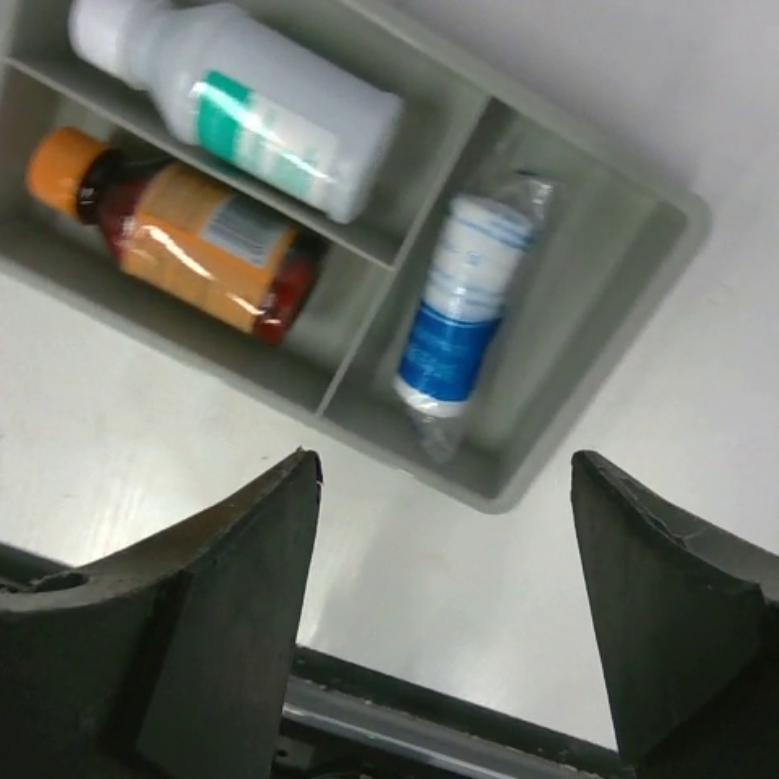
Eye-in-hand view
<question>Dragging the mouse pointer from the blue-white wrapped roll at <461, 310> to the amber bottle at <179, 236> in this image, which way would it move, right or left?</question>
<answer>Left</answer>
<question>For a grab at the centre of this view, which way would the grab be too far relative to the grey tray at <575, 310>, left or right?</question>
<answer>Left</answer>
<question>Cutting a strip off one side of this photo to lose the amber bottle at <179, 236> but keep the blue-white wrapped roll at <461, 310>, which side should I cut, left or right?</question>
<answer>Left</answer>
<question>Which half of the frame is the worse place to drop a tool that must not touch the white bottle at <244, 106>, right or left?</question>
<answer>Left</answer>
